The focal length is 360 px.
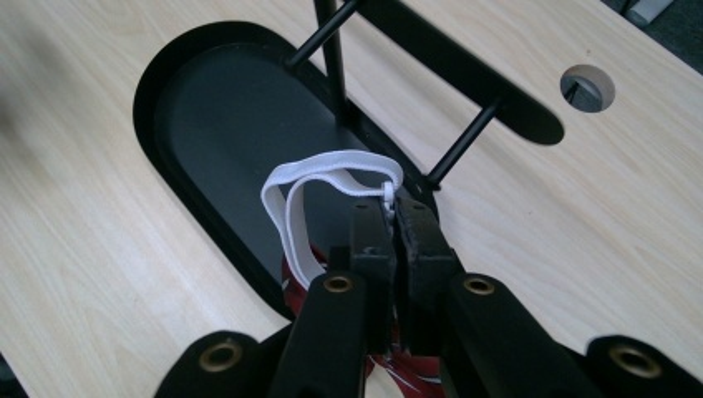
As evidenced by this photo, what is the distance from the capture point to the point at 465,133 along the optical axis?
132 millimetres

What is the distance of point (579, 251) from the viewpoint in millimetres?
295

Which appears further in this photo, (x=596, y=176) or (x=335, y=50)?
(x=596, y=176)

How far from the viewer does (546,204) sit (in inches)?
12.02

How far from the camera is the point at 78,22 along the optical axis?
36.3 centimetres

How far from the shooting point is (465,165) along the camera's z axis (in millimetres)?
316

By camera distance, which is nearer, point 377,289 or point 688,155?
point 377,289

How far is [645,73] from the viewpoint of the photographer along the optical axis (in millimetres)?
333

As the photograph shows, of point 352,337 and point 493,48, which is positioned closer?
point 352,337

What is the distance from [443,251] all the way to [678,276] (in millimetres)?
329

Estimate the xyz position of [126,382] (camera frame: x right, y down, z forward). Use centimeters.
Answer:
(-17.5, 14.4, 28.0)

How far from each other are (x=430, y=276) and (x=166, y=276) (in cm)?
28.6

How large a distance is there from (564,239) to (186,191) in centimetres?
32.4

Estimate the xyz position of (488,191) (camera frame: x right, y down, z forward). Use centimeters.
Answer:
(11.8, -0.6, 30.9)

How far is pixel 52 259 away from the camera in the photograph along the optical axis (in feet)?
1.002

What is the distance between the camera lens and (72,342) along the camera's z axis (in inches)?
11.35

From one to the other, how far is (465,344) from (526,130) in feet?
0.326

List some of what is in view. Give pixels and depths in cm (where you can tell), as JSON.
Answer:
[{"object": "strap", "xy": [332, 183]}, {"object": "black oval tray", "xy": [214, 125], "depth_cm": 32.9}]
